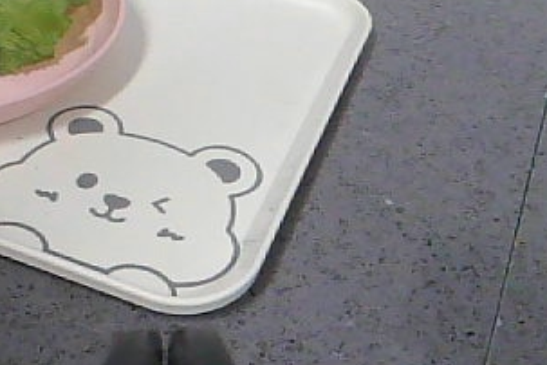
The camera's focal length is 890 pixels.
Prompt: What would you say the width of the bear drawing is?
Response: 106 millimeters.

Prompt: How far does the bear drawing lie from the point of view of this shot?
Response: 386 millimeters.

